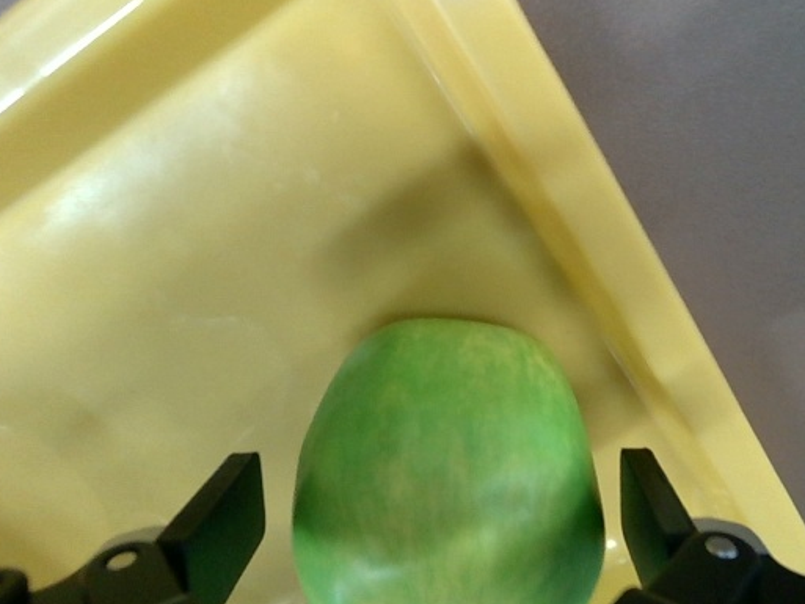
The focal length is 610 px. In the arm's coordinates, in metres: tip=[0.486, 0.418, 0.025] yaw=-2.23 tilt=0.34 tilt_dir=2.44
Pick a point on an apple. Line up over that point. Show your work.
Apple: pixel (444, 498)
Going straight down, the gripper lands at: (447, 392)
Error right in the image: about 0.003 m
Error up in the image: about 0.025 m (measured parallel to the ground, though from here the point appears below the landing spot)
Image right, in the arm's axes = (cos(yaw), sin(yaw)) = (cos(-2.23), sin(-2.23)) = (-0.612, -0.790)
Image up, in the arm's axes = (-sin(yaw), cos(yaw)) = (0.790, -0.612)
Move = error right * image right + error up * image up = 0.003 * (-0.612, -0.790) + 0.025 * (0.790, -0.612) = (0.018, -0.018) m
New position = tip + move = (0.486, 0.418) + (0.018, -0.018) = (0.504, 0.400) m
Length of the move = sqrt(0.018^2 + (-0.018)^2) = 0.025 m
Lined up already (within 0.02 m)? 0.025 >= 0.02, so no
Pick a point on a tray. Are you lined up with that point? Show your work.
Tray: pixel (281, 127)
Going straight down, the gripper lands at: (447, 392)
Error right in the image: about -0.038 m
Error up in the image: about 0.086 m
Image right, in the arm's axes = (cos(yaw), sin(yaw)) = (cos(-2.23), sin(-2.23)) = (-0.612, -0.790)
Image up, in the arm's axes = (-sin(yaw), cos(yaw)) = (0.790, -0.612)
Move = error right * image right + error up * image up = -0.038 * (-0.612, -0.790) + 0.086 * (0.790, -0.612) = (0.091, -0.023) m
New position = tip + move = (0.486, 0.418) + (0.091, -0.023) = (0.577, 0.395) m
Length of the move = sqrt(0.091^2 + (-0.023)^2) = 0.094 m
Lined up (within 0.02 m)? 0.094 >= 0.02, so no
